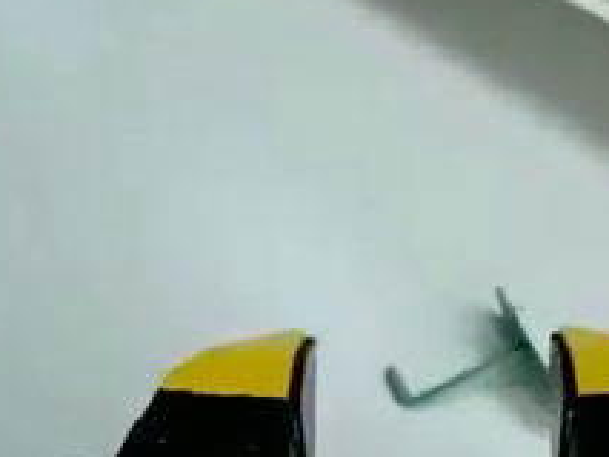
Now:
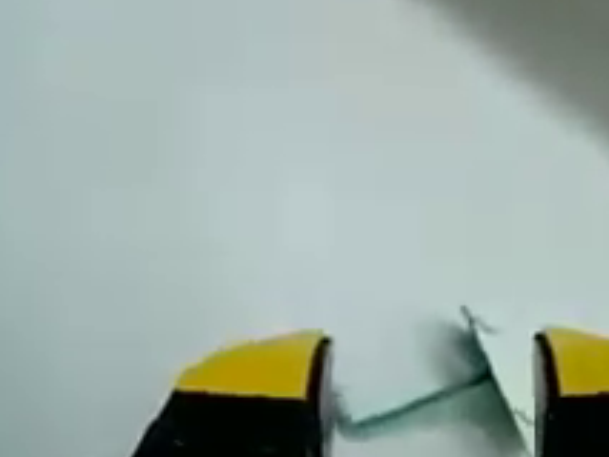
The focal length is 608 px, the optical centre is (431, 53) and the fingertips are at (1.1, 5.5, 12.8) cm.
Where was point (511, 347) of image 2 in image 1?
[537, 324]
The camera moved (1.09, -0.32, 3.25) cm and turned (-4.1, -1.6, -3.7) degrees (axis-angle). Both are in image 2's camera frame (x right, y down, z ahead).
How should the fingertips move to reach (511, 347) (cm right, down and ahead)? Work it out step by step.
Same point in image 1: (537, 324)
Lens distortion: large, but it has little effect on this depth
With the camera's turn undone = (537, 324) rotated by (4.1, 1.6, 3.7) degrees = (535, 281)
Disparity in y = 281 - 347 = -66 px
Pixels from centre = 281 - 53 = 228 px
Depth = (focal length * move down - pixels from centre * move ahead) / disparity = (608 * (-0.32) - 228 * 3.25) / (-66) = (-194.56 - 741) / (-66) = -935.56 / (-66) = 14.2 cm
Right of the camera: about 2.1 cm
Down from the camera: about 7.5 cm
From the fingertips = (right, down, depth) - fingertips = (2.1, 7.5, 14.2) - (1.1, 5.5, 12.8) = (1.0, 2.0, 1.4) cm
Between the fingers? no
